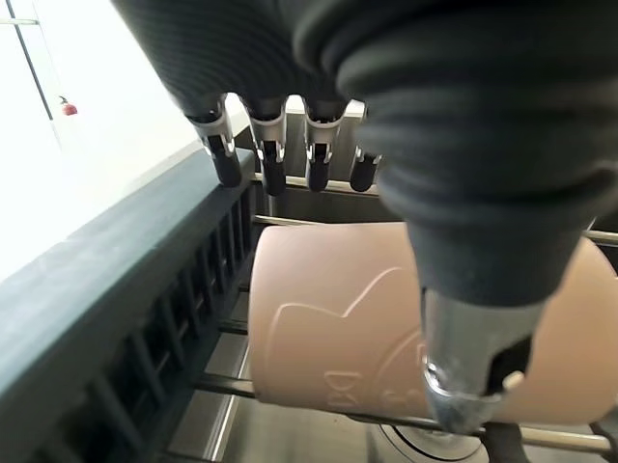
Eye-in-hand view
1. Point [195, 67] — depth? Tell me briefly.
Approximately 7 centimetres.
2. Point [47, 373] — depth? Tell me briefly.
Approximately 5 centimetres.
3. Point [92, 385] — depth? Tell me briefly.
Approximately 6 centimetres.
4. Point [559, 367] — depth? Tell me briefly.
Approximately 8 centimetres.
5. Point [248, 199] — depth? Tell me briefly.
Approximately 18 centimetres.
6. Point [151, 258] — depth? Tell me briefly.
Approximately 8 centimetres.
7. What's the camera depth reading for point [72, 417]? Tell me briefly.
Approximately 6 centimetres.
